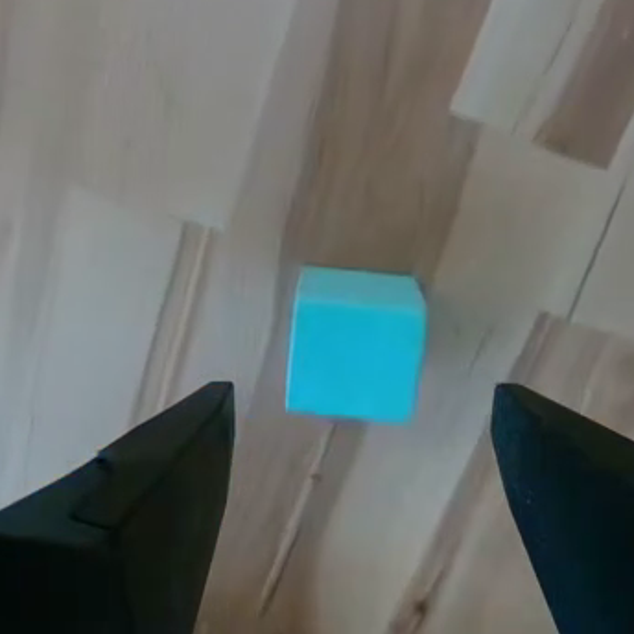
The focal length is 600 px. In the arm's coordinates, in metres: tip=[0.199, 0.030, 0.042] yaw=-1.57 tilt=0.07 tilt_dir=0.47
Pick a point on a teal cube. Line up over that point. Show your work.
Teal cube: at (356, 347)
Where the gripper would land: (368, 360)
Gap right in the image: about -0.003 m
Gap up in the image: about 0.003 m
Image right, in the arm's axes = (cos(yaw), sin(yaw)) = (cos(-1.57), sin(-1.57)) = (0.001, -1.000)
Image up, in the arm's axes = (-sin(yaw), cos(yaw)) = (1.000, 0.001)
Move = gap right * image right + gap up * image up = -0.003 * (0.001, -1.000) + 0.003 * (1.000, 0.001) = (0.003, 0.003) m
New position = tip + move = (0.199, 0.030) + (0.003, 0.003) = (0.202, 0.033) m
Length of the move = sqrt(0.003^2 + 0.003^2) = 0.004 m
Lined up before moving (within 0.02 m)? 0.004 < 0.02, so yes
